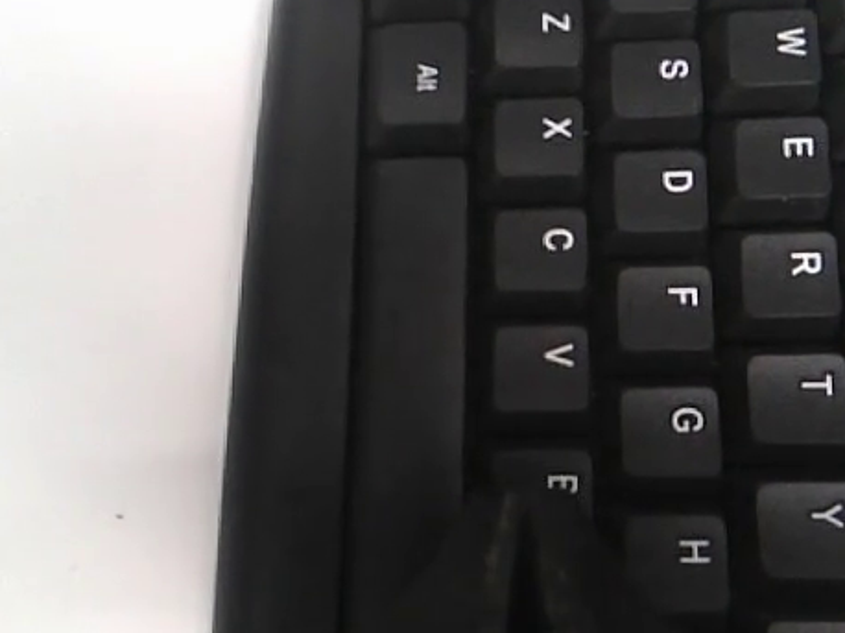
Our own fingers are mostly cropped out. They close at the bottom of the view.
Tell me how much farther the gripper must advance to line up with the keyboard at (x=700, y=238). Use m. Reply in plain English.
Approximately 0.037m.
If the gripper were to line up with the keyboard at (x=700, y=238), would it shift left or right? Reply in plain English.
Hmm, right.
Is the keyboard at (x=700, y=238) higher or lower than the gripper's aim point in the wrist camera, and by what distance in m? Reply in plain English.
Estimate: 0.040m up.
